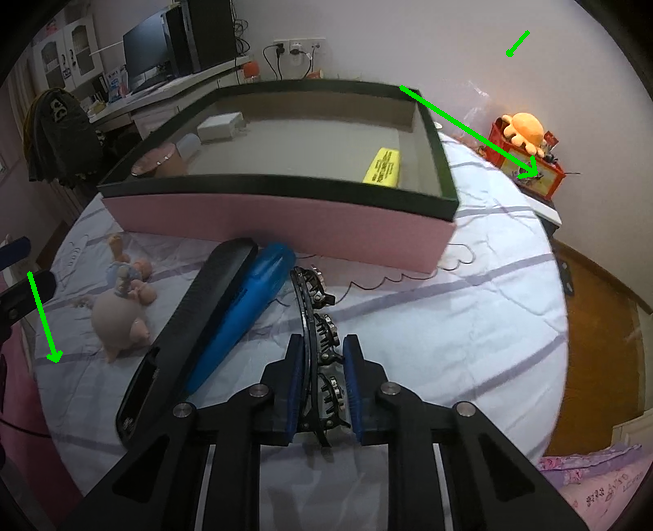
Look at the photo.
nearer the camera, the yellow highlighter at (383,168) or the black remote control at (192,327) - The black remote control
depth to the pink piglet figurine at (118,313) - 12 centimeters
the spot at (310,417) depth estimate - 10 centimeters
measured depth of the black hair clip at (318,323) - 12 centimeters
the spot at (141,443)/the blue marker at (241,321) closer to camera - The spot at (141,443)
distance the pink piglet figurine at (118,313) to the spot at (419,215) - 18 centimeters
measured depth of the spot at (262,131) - 26 centimeters
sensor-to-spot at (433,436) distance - 6 centimeters
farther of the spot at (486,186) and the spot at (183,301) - The spot at (486,186)
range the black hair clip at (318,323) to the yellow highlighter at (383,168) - 14 centimeters
